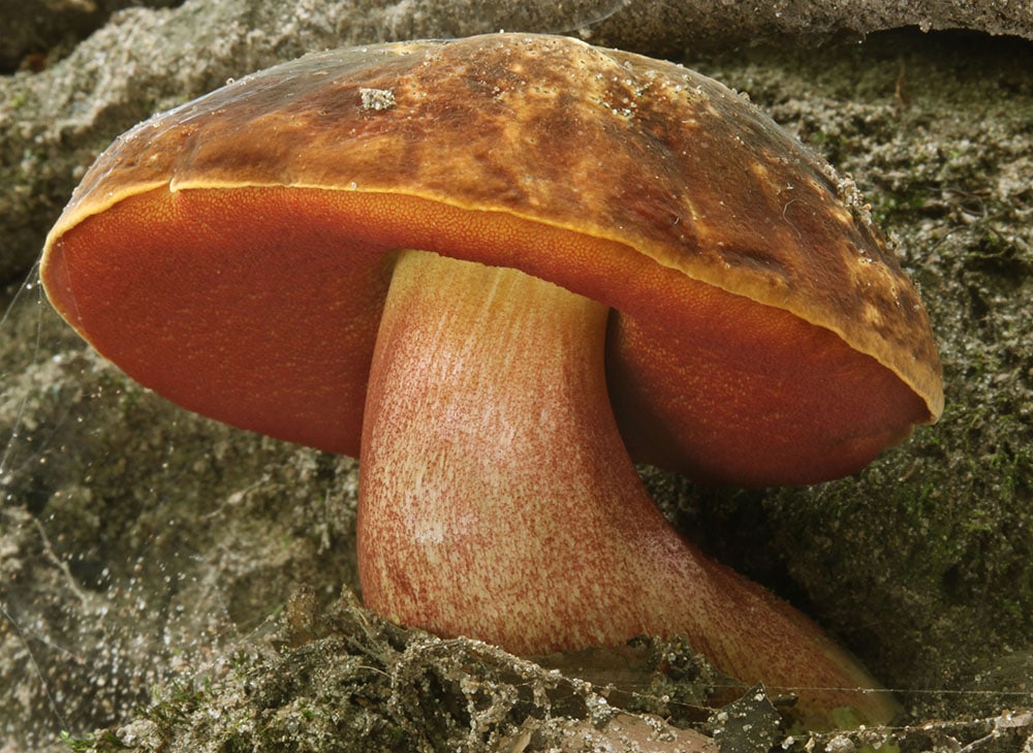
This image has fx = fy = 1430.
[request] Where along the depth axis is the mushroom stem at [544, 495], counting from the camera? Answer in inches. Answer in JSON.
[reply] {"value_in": 7.5}
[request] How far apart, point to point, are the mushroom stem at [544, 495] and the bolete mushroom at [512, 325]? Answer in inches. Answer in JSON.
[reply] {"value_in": 0.9}
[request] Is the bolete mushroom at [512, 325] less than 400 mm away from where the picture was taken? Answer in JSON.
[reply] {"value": true}
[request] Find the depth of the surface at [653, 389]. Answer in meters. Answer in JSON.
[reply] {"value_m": 0.223}
